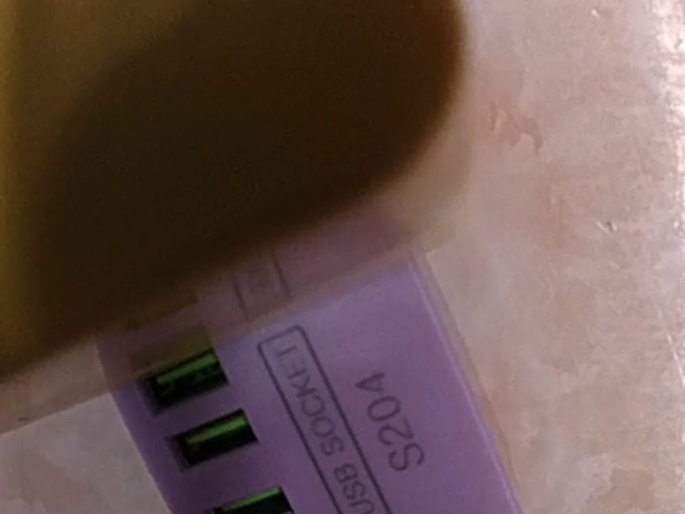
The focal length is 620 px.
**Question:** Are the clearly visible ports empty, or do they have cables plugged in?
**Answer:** The clearly visible ports are empty.

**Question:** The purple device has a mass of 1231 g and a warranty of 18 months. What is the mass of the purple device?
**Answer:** The purple device has a mass of 1231 g.

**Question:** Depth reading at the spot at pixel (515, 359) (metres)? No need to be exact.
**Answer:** Around 0.11 m.

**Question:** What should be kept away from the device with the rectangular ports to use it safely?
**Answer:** Water and other liquids

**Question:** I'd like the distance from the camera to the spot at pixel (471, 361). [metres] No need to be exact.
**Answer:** It's 0.11 m away.

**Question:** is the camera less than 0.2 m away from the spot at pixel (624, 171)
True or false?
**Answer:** True.

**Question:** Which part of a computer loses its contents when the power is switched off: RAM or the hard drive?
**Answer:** RAM

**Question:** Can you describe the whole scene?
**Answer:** A purple power strip with printed lettering and a row of USB ports lies at an angle on a pale, mottled pinkish surface. A large, dark, blurry shape with a rounded edge fills the upper left and hides part of the strip.

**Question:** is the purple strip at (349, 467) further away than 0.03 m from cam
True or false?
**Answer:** True.

